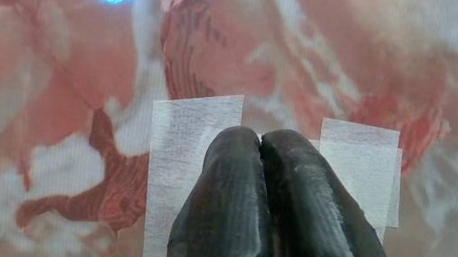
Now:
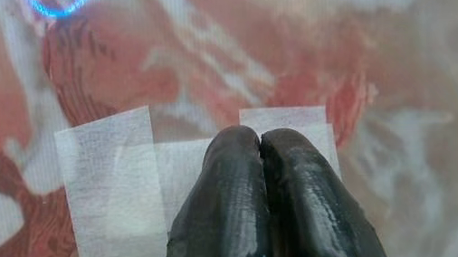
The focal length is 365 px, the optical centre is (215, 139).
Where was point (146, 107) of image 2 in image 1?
[241, 96]
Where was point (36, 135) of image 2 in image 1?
[137, 99]
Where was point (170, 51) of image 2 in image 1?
[275, 50]
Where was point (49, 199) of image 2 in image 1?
[132, 161]
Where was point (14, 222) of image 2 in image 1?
[96, 175]
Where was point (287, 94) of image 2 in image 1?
[369, 113]
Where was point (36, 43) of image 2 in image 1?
[159, 17]
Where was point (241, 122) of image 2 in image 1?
[322, 129]
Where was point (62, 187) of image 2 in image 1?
[146, 153]
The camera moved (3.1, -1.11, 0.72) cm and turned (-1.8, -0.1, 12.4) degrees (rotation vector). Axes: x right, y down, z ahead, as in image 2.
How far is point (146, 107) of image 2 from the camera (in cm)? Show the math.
Match in image 1: (241, 96)
Lens distortion: small
Corrected for the turn = (241, 96) rotated by (1.8, 0.1, -12.4) degrees = (231, 80)
Disparity in x = 231 - 146 = 85 px
Pixels from centre = 231 - 215 = 16 px
Depth = (focal length · move right - pixels from centre · move ahead) / disparity = (365 · 3.1 - 16 · 0.72) / 85 = (1131.5 - 11.52) / 85 = 1119.98 / 85 = 13.2 cm
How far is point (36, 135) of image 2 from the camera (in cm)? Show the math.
Match in image 1: (137, 99)
Lens distortion: small
Corrected for the turn = (137, 99) rotated by (1.8, 0.1, -12.4) degrees = (129, 105)
Disparity in x = 129 - 36 = 93 px
Pixels from centre = 129 - 215 = -86 px
Depth = (focal length · move right - pixels from centre · move ahead) / disparity = (365 · 3.1 - (-86) · 0.72) / 93 = (1131.5 - (-61.92)) / 93 = 1193.42 / 93 = 12.8 cm
